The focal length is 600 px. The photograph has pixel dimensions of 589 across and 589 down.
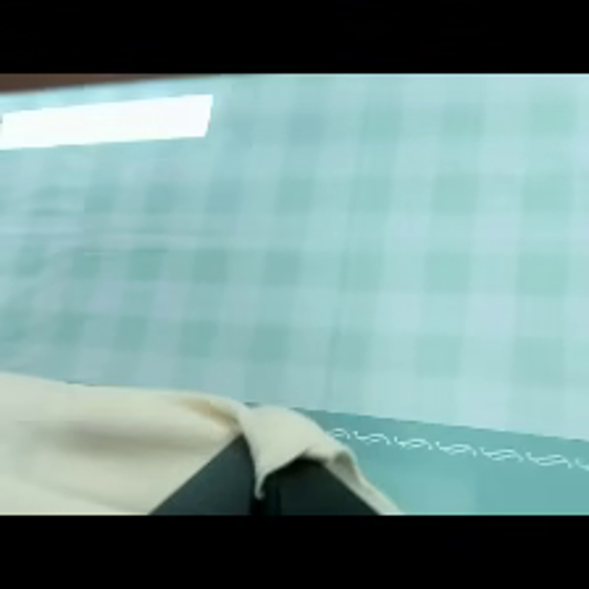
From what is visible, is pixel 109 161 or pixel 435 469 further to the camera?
pixel 109 161

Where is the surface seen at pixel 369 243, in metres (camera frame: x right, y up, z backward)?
(0.111, 0.082, -0.591)

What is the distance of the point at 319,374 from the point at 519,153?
0.914 ft

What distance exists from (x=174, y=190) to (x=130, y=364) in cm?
20.3

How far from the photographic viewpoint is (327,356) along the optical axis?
57.5 cm

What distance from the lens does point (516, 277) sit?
0.538 meters

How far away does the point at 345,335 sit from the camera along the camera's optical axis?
1.885 feet

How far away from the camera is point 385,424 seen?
539mm

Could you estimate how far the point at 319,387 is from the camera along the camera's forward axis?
22.37 inches

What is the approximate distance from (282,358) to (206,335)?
0.284ft

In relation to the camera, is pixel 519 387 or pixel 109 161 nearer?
pixel 519 387

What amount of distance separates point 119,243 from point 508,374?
43.1 cm

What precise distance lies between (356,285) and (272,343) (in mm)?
100

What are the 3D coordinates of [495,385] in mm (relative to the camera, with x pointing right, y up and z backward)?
(207, -50, -520)

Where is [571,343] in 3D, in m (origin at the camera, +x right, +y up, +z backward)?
(0.266, -0.013, -0.510)

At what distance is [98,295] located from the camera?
67.6 cm

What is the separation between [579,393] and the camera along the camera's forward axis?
497 mm

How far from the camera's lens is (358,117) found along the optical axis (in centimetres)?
63.2

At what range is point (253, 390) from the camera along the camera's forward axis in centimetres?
58.9

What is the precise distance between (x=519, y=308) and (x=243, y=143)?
1.112 feet
